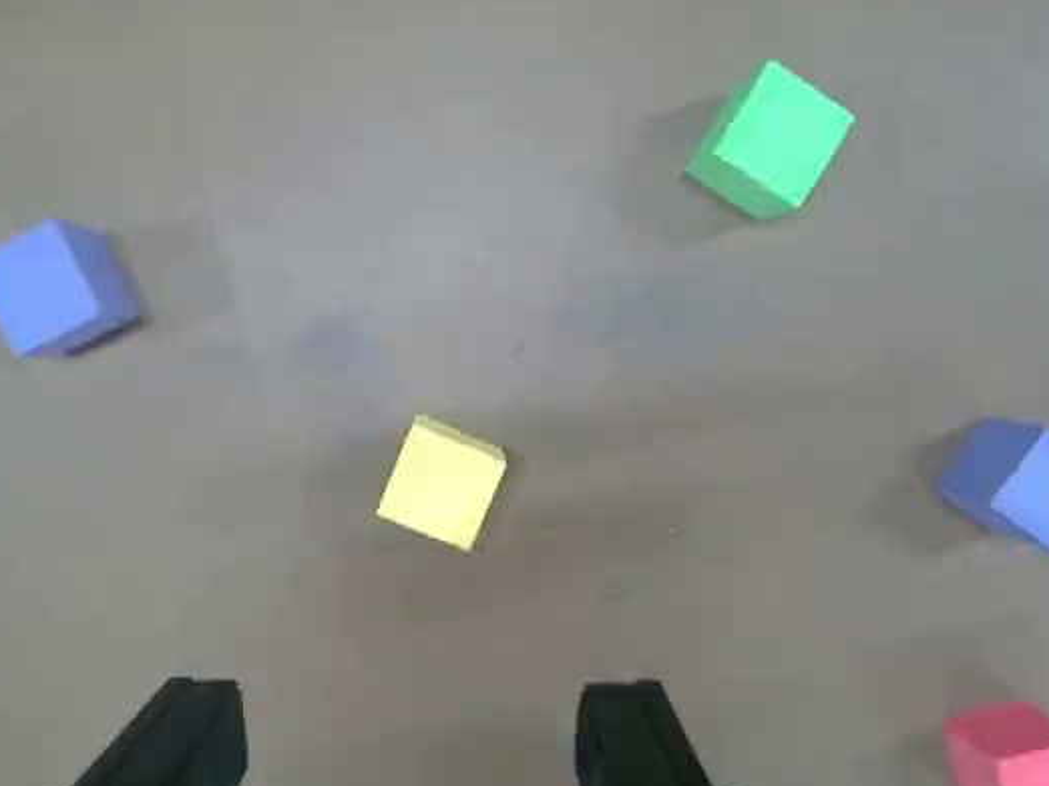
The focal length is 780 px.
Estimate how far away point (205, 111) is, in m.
0.493
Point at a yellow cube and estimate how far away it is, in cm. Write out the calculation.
Pixel: (445, 479)
Endpoints: (422, 532), (463, 434)
Apparent size = √((463 - 422)² + (532 - 434)²) = 106 px
Real size ≈ 6.5 cm
Depth = focal length · real size / apparent size = 780 · 6.5 / 106 = 47.8 cm
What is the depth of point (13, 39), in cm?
48.5
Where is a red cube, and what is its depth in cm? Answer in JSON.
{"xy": [1019, 766], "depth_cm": 50.5}
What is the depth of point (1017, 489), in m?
0.478
